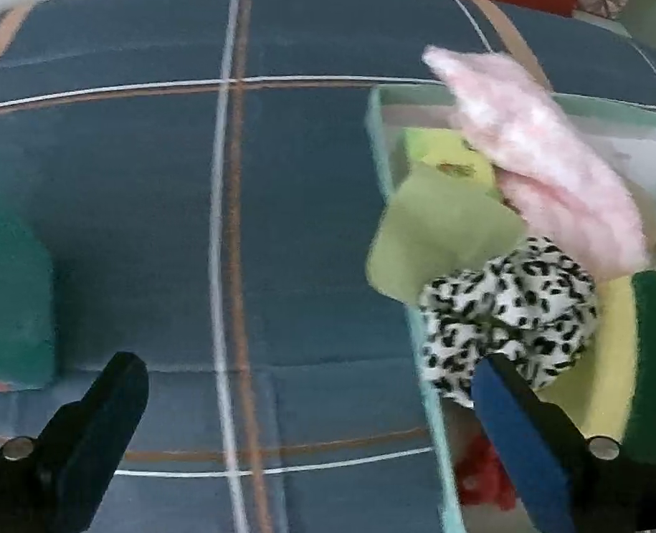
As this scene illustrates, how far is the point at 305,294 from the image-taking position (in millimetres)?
199

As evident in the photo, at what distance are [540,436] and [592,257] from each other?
15.4 centimetres

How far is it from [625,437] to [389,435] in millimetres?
102

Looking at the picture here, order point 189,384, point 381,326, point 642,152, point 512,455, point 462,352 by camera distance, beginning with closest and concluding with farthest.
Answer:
point 512,455, point 462,352, point 189,384, point 381,326, point 642,152

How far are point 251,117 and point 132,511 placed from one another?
21.2 cm

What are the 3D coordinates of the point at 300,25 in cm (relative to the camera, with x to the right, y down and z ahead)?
(-1.9, -17.6, 28.7)

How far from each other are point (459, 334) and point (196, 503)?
0.122m

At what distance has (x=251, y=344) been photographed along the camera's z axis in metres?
0.186

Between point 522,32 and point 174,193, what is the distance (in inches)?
13.04

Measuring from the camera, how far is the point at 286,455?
168mm

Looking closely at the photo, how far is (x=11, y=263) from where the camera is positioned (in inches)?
5.24

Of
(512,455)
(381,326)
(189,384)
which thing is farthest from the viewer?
(381,326)

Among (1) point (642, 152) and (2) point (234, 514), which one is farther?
(1) point (642, 152)

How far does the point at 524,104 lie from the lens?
7.63 inches

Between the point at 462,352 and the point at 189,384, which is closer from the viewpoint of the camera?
the point at 462,352

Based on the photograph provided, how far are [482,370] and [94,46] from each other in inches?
12.40

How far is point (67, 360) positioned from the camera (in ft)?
0.559

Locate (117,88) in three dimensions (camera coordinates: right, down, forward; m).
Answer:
(-0.133, -0.112, 0.240)

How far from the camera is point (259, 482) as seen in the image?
0.531 feet

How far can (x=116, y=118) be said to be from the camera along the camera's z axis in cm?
23.0

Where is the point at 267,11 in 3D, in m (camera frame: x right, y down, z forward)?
(-0.044, -0.193, 0.292)

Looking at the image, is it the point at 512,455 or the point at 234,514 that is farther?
the point at 234,514

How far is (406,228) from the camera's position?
0.180 meters
